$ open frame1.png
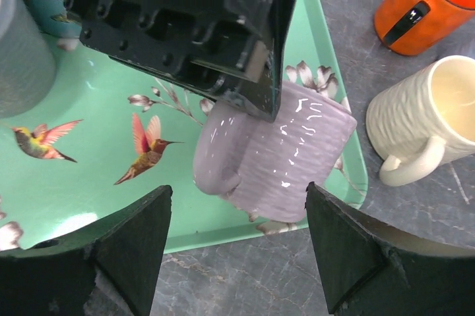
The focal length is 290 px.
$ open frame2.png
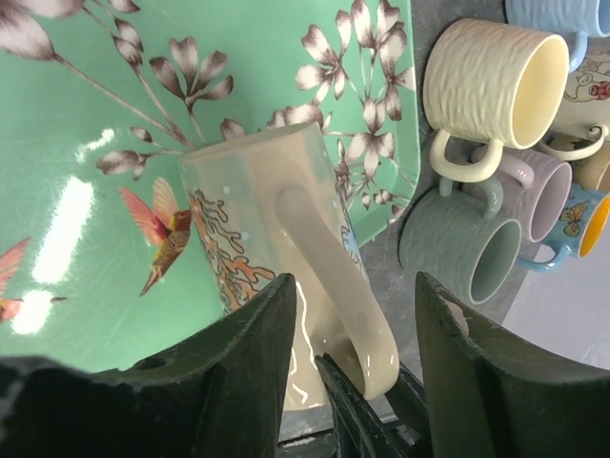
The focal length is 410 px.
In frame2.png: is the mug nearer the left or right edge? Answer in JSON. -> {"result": "right"}
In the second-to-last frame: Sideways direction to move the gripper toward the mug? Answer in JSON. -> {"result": "right"}
